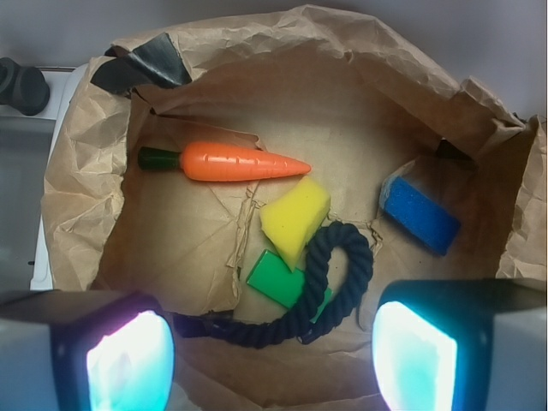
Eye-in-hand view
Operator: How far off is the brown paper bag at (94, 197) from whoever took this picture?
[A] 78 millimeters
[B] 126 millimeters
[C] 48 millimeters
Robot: B
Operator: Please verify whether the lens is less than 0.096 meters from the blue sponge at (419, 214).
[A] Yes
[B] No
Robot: B
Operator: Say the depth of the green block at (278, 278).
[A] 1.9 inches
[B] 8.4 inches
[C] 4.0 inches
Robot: B
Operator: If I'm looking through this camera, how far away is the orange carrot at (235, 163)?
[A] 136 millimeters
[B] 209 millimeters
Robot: B
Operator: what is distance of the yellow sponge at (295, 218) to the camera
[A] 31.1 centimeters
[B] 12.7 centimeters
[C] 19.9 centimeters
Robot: C
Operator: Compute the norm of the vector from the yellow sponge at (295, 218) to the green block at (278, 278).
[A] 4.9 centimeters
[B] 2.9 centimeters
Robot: A
